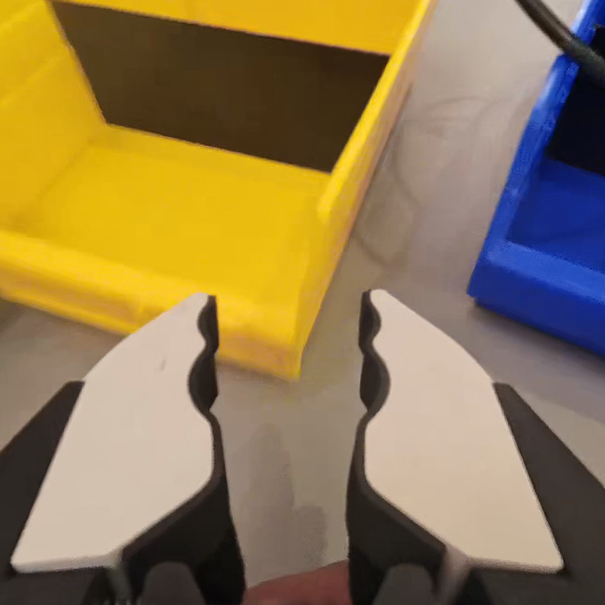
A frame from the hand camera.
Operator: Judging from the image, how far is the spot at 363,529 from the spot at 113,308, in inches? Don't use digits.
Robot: Six inches
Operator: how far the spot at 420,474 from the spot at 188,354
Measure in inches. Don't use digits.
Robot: Two inches
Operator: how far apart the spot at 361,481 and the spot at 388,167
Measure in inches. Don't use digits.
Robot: Ten inches
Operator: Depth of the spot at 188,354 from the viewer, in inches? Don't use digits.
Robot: Four inches
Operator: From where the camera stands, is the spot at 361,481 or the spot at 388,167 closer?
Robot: The spot at 361,481
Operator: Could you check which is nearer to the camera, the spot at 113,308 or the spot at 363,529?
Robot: The spot at 363,529
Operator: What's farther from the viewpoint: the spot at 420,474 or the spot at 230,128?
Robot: The spot at 230,128
